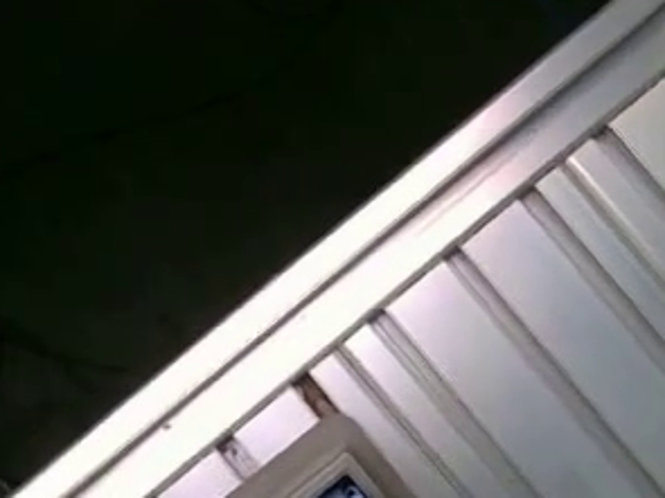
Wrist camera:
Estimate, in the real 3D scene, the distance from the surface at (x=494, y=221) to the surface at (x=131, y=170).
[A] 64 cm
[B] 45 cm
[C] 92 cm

C

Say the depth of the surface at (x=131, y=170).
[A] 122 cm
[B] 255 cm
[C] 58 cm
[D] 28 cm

A

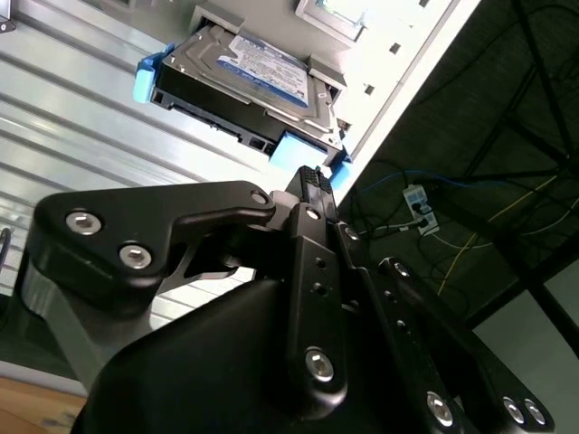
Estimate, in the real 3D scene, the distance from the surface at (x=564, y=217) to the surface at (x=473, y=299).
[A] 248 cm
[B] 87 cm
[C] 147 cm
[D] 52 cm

D

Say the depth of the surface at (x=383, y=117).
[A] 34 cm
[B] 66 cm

A

